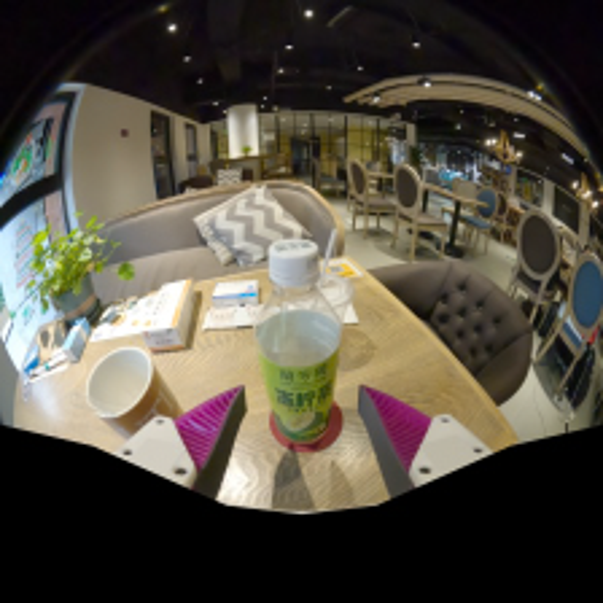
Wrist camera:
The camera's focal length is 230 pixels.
The depth of pixel (262, 259) is 113 cm.
How much farther pixel (362, 240) is than pixel (345, 421) from the camera: 248 cm.
Comparing pixel (337, 485) with pixel (154, 262), the nearer to the camera is pixel (337, 485).
